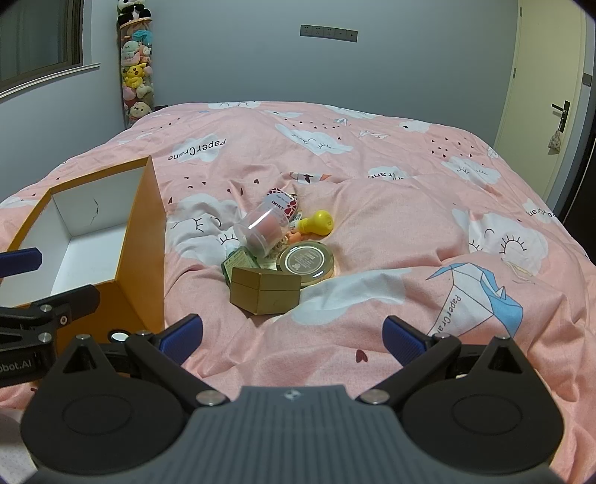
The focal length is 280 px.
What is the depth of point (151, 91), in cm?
176.6
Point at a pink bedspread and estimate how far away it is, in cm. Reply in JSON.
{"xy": [439, 232], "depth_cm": 34.4}
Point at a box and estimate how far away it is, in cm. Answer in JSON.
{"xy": [261, 291], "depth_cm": 27.7}
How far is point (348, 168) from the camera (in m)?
0.682
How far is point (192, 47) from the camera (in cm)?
161.5
